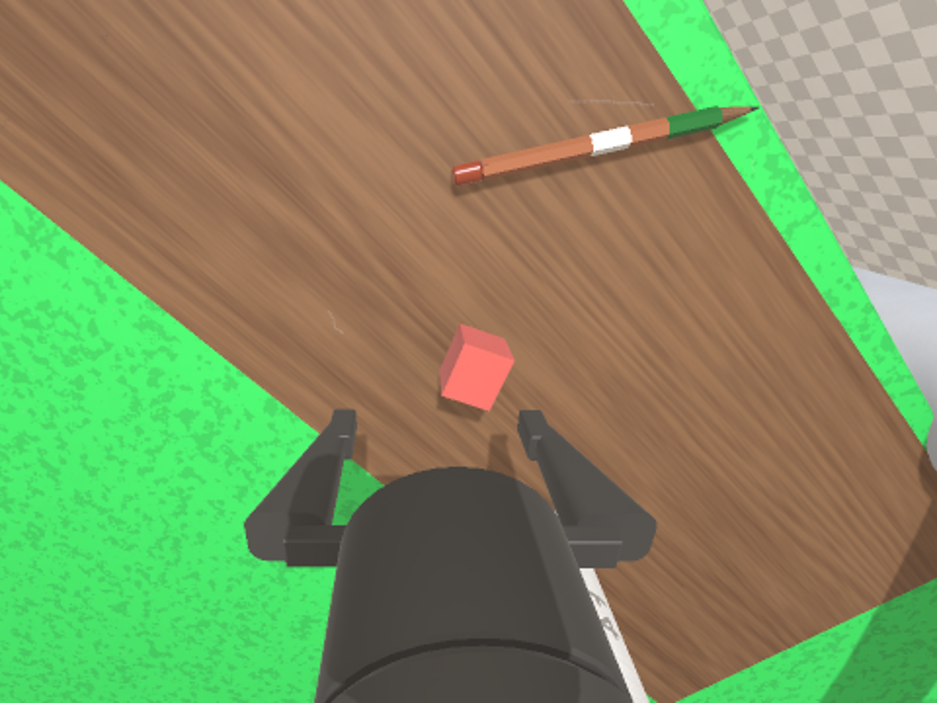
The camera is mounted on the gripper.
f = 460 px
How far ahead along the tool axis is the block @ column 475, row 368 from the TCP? 2.5 centimeters
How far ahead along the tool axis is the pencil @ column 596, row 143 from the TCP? 4.1 centimeters
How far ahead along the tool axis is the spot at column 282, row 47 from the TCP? 5.1 centimeters
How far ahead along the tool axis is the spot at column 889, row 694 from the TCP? 4.4 centimeters
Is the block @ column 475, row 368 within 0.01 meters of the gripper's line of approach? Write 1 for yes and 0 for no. 0
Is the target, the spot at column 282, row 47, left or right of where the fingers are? left
